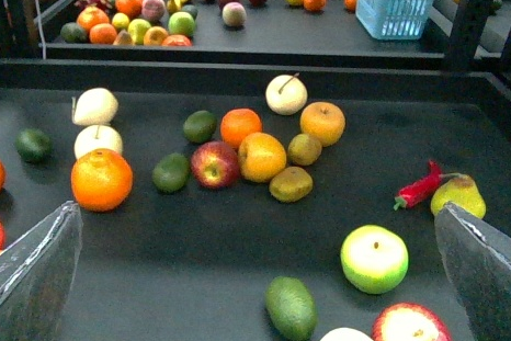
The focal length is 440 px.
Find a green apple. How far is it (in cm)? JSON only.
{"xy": [374, 257], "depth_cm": 53.7}
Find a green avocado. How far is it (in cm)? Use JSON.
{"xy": [292, 307], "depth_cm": 49.7}
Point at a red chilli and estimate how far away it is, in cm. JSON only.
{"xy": [419, 184], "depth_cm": 70.7}
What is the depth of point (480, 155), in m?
0.823
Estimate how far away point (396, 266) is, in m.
0.528
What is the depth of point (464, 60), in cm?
99.3
